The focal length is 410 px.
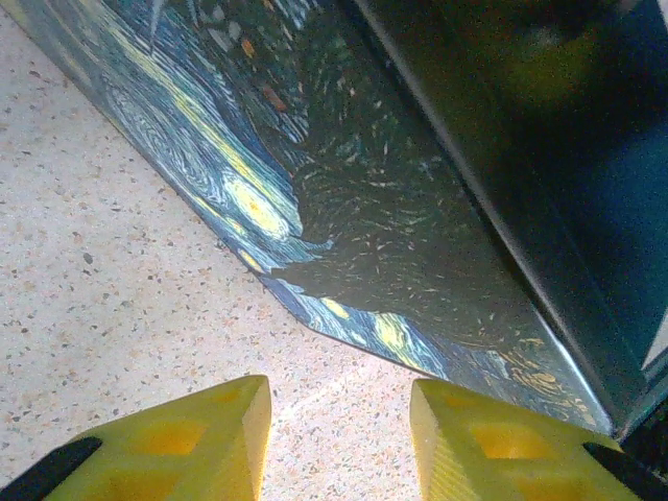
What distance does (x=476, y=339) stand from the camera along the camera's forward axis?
0.10m

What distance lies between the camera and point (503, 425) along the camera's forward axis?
0.229 ft

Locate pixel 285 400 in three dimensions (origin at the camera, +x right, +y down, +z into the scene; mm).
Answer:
(-29, 90, 243)

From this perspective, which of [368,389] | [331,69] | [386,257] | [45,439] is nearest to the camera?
[331,69]

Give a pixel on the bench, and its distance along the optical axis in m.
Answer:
[104, 292], 0.198 m

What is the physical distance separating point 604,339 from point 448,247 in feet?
0.13

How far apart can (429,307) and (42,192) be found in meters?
0.18

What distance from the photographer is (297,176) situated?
10.1 cm

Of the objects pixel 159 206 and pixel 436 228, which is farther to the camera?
pixel 159 206

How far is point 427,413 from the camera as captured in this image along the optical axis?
0.257 feet

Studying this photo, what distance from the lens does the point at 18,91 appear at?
0.18 meters

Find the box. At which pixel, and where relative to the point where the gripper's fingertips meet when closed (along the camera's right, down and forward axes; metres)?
[344, 209], offset (0.001, -0.044, 0.004)

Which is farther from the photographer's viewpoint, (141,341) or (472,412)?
(141,341)

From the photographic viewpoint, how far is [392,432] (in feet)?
0.92

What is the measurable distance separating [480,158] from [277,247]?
105 mm

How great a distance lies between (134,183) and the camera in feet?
0.67

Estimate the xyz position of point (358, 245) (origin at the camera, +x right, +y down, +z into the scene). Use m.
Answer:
(0.006, -0.001, 0.107)

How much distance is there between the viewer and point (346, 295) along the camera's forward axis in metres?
0.15

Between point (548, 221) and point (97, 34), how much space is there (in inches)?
5.37
